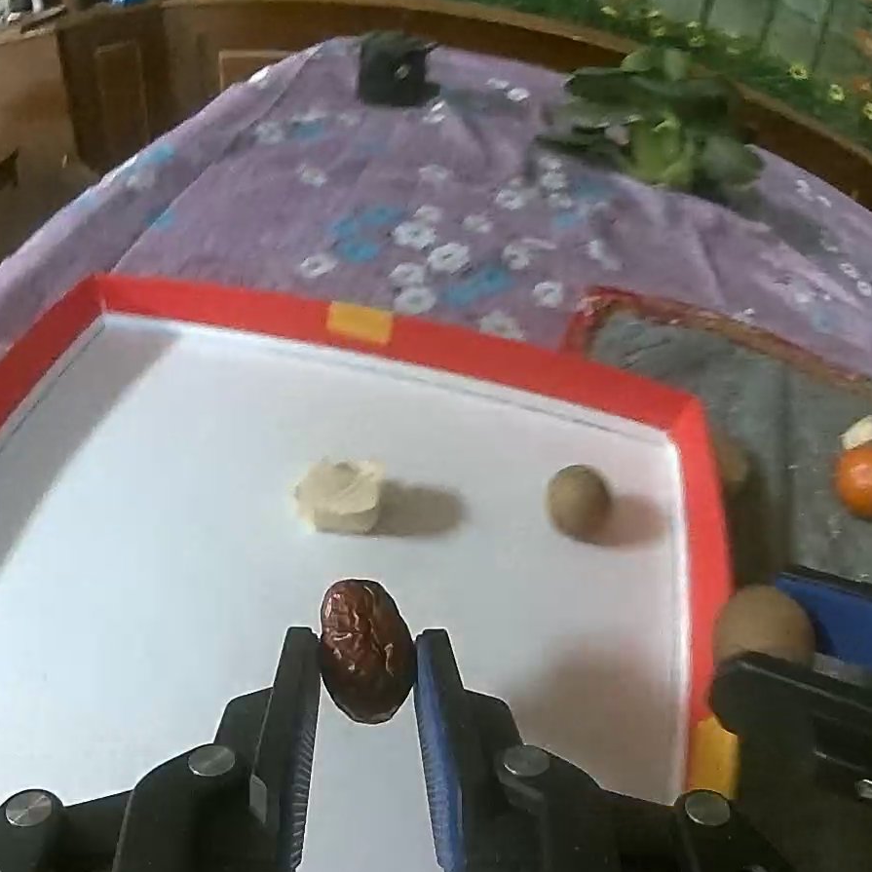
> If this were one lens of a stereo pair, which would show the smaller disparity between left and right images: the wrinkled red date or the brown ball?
the brown ball
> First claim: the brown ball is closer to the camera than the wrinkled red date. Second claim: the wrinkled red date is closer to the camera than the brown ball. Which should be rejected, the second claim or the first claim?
the first claim
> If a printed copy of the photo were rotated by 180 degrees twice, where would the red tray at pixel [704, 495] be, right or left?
right
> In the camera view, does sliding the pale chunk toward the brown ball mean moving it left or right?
right
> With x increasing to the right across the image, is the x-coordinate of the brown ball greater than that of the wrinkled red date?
yes
